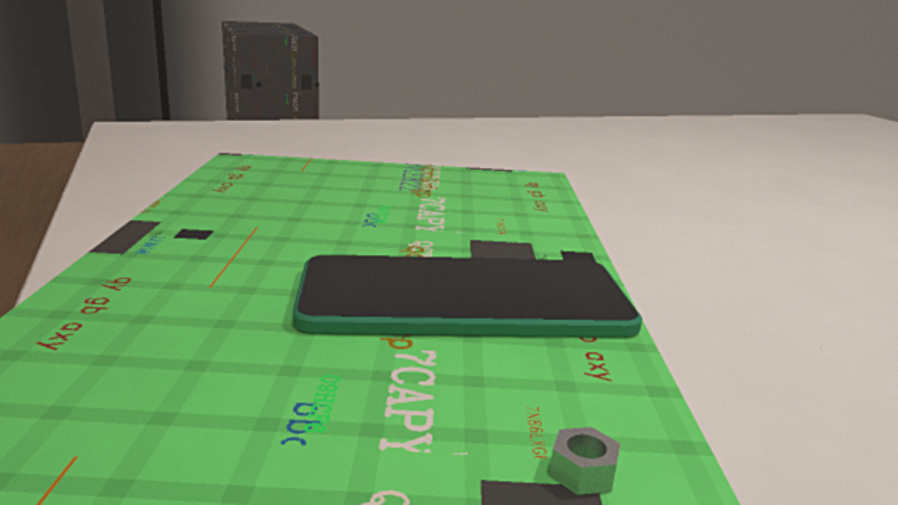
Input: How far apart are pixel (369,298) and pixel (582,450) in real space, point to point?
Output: Approximately 12.5cm
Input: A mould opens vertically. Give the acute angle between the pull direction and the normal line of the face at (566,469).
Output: Approximately 89 deg
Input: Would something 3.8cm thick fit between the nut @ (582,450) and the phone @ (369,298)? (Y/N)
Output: Y
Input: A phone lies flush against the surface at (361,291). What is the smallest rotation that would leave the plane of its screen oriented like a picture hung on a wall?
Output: Approximately 90 deg
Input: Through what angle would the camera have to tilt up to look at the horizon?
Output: Approximately 21 deg
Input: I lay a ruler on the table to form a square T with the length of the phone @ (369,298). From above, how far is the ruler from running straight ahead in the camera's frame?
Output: Approximately 5 deg
